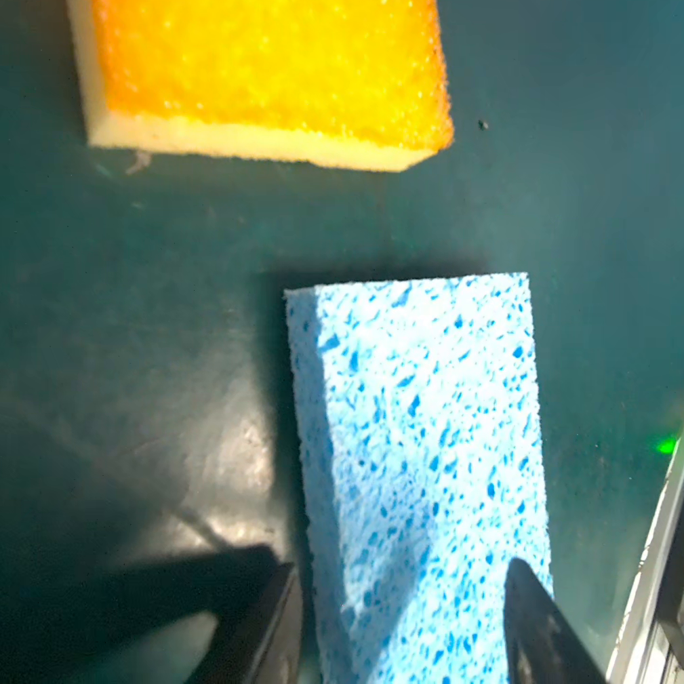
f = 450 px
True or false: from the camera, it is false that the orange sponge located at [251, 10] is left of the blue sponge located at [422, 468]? False
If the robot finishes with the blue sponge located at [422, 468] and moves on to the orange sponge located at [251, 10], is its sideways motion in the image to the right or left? Left
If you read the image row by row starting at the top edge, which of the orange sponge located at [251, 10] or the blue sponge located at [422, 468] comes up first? The orange sponge
